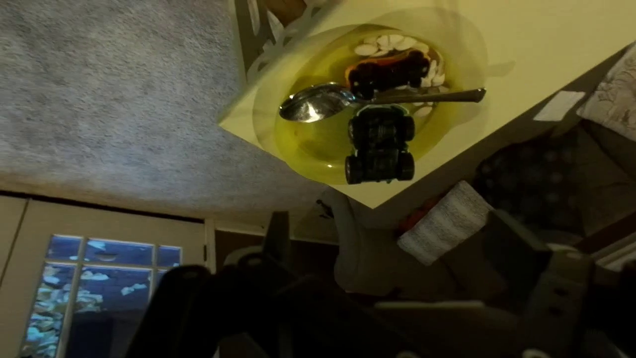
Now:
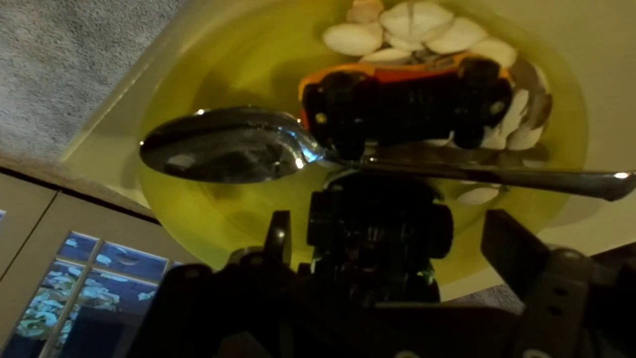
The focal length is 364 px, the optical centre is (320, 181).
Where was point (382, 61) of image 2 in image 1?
[377, 56]
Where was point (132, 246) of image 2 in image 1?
[117, 238]
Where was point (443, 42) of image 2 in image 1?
[401, 46]
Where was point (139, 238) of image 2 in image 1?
[121, 230]
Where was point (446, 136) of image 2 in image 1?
[406, 83]
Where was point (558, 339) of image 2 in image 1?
on the gripper
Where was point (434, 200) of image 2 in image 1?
[404, 114]
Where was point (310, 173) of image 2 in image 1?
[347, 111]
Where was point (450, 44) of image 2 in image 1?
[404, 47]
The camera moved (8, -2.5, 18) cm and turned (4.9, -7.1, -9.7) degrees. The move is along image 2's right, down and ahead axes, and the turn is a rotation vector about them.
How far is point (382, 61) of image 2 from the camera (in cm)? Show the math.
Match in image 1: (377, 56)
Lens distortion: small
Corrected for the turn = (377, 56) rotated by (-4.9, 7.1, 9.7) degrees = (440, 102)
Parallax in x = 440 − 382 = 58 px
Pixels from centre = 440 − 320 = 120 px
Depth = (focal length × move right − pixels from centre × move ahead) ÷ parallax = (364 × 8 − 120 × 18) ÷ 58 = (2912 − 2160) ÷ 58 = 752 ÷ 58 = 13.0 cm
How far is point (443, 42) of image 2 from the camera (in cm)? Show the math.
Match in image 1: (401, 46)
Lens distortion: small
Corrected for the turn = (401, 46) rotated by (-4.9, 7.1, 9.7) degrees = (467, 95)
Parallax in y = 95 − 42 = 53 px
Pixels from centre = 95 − 181 = -86 px
Depth = (focal length × move down − pixels from centre × move ahead) ÷ parallax = (364 × (-2.5) − (-86) × 18) ÷ 53 = (-910 − (-1548)) ÷ 53 = 638 ÷ 53 = 12.0 cm
